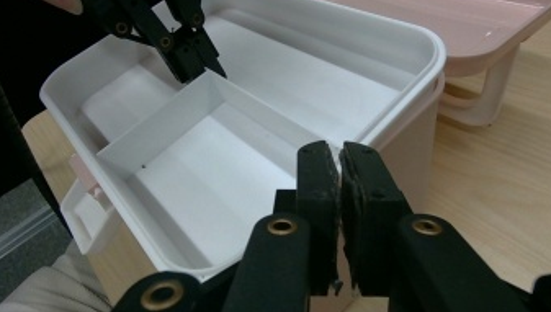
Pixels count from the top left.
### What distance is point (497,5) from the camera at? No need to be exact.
Around 26 centimeters.

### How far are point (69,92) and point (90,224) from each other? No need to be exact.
Looks like 11 centimeters.

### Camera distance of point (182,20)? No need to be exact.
Close to 19 centimeters.

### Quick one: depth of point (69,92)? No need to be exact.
About 26 centimeters.

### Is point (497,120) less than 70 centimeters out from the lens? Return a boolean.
true

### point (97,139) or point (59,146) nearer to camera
Point (97,139) is closest.

